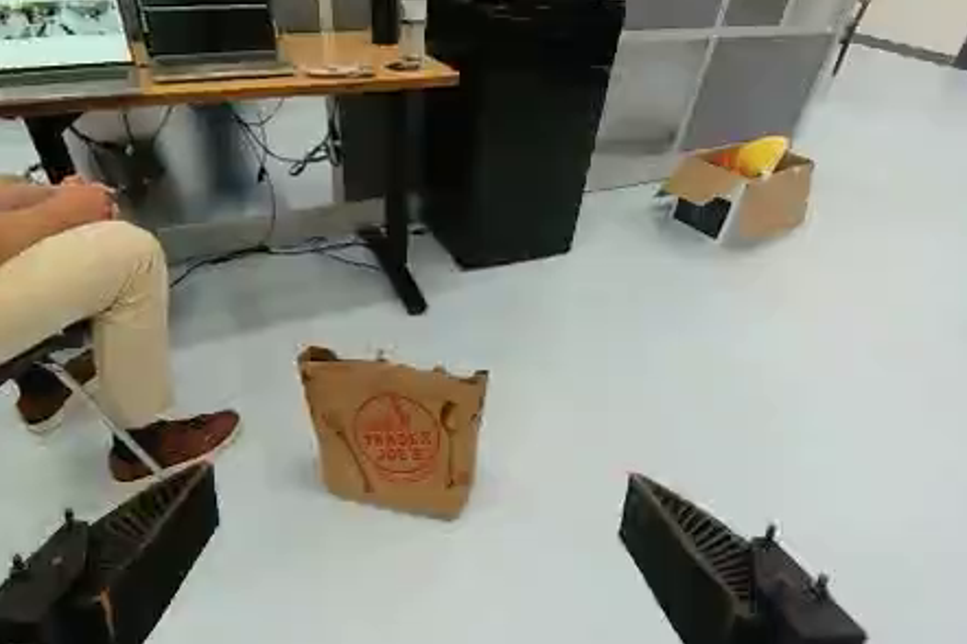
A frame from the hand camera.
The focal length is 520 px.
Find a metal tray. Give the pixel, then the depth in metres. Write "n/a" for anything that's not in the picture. n/a
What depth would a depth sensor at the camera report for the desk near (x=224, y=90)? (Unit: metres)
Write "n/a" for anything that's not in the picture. Depth: 1.04 m.
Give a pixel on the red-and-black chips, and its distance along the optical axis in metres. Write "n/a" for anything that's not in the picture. n/a
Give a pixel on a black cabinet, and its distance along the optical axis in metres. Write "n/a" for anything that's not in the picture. (x=521, y=123), 1.62 m
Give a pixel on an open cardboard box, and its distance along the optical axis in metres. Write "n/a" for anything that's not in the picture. (x=764, y=209), 2.01 m
